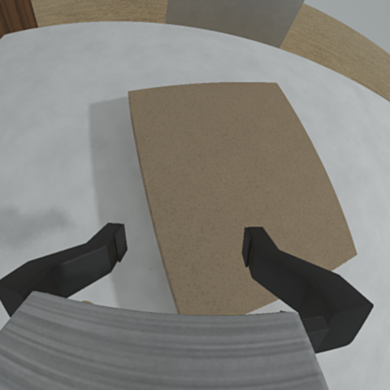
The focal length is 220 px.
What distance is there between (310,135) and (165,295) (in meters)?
0.309

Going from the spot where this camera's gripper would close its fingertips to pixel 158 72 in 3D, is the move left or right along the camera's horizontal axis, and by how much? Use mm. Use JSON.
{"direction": "left", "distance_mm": 52}

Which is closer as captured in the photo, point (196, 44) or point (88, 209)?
point (88, 209)

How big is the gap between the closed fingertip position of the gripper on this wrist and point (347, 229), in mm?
201

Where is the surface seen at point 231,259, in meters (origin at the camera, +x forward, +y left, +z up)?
(0.182, -0.031, -0.054)

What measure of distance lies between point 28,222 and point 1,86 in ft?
0.926

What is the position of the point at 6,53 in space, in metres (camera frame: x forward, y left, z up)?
(0.294, 0.410, 0.306)

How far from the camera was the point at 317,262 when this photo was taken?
193mm

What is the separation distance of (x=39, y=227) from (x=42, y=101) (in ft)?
0.636

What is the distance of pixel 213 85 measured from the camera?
25.2cm

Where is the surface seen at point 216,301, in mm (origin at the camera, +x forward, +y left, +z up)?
(168, -17, -87)

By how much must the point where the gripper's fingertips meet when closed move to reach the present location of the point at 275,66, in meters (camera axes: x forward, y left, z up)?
(0.249, -0.161, 0.274)

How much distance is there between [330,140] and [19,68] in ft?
1.892

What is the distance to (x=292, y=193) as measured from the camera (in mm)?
215

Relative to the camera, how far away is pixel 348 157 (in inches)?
12.54

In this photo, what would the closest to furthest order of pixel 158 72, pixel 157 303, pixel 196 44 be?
pixel 157 303 < pixel 158 72 < pixel 196 44

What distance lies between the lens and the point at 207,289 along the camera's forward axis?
6.71 inches

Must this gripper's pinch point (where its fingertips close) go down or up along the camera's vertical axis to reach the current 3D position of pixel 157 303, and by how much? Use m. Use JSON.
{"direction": "down", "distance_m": 0.083}

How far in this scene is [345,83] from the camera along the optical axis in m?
0.412

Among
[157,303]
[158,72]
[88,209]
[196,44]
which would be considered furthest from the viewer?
[196,44]

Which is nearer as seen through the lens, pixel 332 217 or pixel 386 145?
pixel 332 217

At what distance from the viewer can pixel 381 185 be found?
1.033 feet

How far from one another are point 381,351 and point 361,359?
0.059m

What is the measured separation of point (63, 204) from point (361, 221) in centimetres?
40.6

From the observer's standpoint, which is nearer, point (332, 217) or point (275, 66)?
point (332, 217)

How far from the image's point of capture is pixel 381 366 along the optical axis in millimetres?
195

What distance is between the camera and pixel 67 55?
30.4 centimetres
